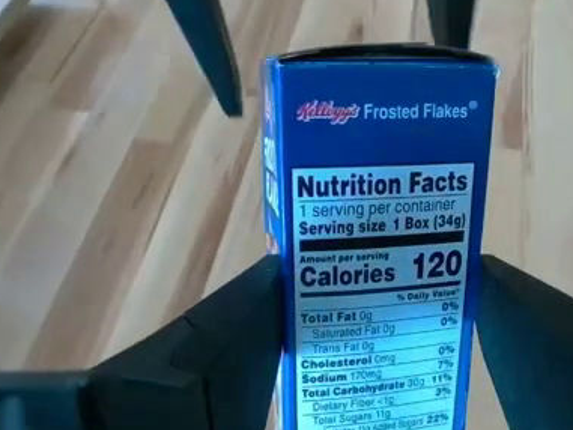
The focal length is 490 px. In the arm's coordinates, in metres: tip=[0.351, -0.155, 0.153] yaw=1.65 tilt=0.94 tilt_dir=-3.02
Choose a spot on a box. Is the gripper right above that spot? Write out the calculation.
Box: pixel (376, 244)
Going straight down, the gripper lands at: (386, 280)
Error right in the picture ~ -0.002 m
Error up in the picture ~ 0.000 m
Picture right, in the arm's axes = (cos(yaw), sin(yaw)) = (cos(1.65), sin(1.65)) = (-0.079, 0.997)
Picture up, in the arm's axes = (-sin(yaw), cos(yaw)) = (-0.997, -0.079)
Move = error right * picture right + error up * picture up = -0.002 * (-0.079, 0.997) + 0.000 * (-0.997, -0.079) = (0.000, -0.002) m
Target = tip + move = (0.351, -0.155) + (0.000, -0.002) = (0.351, -0.157) m
Length of the move = sqrt(0.000**2 + (-0.002)**2) = 0.002 m
Lined up (within 0.02 m)? 0.002 < 0.02, so yes
